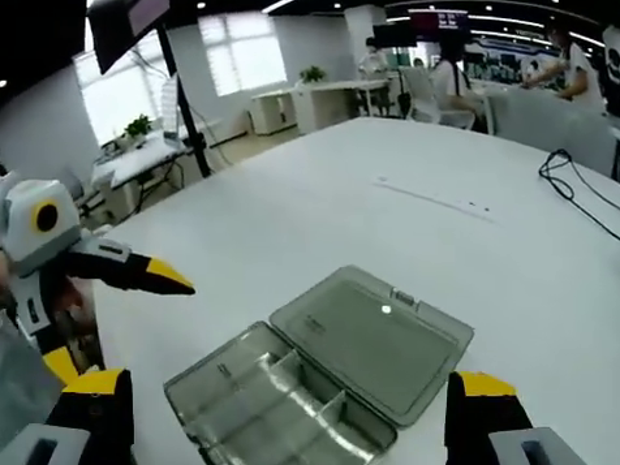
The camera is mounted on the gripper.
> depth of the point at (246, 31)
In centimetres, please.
about 409.4 cm
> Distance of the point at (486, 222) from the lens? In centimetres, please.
about 38.6 cm
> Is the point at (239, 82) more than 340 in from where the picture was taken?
no
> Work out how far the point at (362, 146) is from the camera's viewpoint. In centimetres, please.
about 79.1 cm
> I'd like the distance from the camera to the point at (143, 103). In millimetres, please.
about 3575 mm
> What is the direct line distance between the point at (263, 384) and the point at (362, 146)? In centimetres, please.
about 72.1 cm
